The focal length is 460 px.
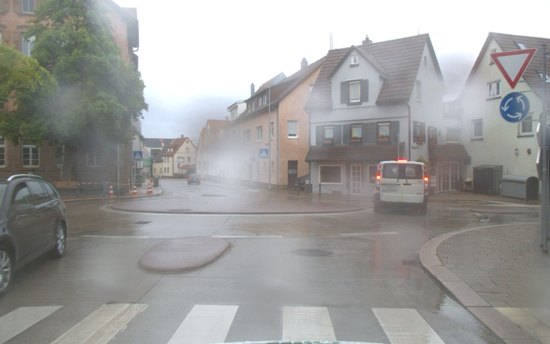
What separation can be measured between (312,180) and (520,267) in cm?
2455

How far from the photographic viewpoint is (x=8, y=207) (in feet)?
23.0

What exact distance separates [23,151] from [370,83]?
24551 millimetres

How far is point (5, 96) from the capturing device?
86.8 feet

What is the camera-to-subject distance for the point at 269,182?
41.5 meters

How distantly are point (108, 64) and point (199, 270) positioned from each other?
75.3 feet

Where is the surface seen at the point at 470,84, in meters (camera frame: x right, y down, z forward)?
(3.92, -1.65, 9.49)

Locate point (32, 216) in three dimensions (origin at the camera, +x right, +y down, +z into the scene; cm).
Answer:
(-368, 67, 689)

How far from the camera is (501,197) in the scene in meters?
28.2

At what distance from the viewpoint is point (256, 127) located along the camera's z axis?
150 ft

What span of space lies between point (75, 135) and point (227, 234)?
2002 cm

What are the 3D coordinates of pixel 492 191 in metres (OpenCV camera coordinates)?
(13.87, 1.36, 30.09)

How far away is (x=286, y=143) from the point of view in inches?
1515

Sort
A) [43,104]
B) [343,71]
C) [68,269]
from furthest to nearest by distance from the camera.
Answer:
[343,71]
[43,104]
[68,269]

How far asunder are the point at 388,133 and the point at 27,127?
21.2 m

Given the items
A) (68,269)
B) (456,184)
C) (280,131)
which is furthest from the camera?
(280,131)

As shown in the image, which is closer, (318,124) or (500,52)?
(500,52)

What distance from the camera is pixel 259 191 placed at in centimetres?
3852

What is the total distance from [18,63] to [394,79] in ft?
76.4

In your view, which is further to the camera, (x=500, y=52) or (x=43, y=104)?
(x=43, y=104)

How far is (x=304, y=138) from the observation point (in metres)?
38.9

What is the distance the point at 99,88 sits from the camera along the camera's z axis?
2712 cm

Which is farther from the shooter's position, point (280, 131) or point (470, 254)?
point (280, 131)
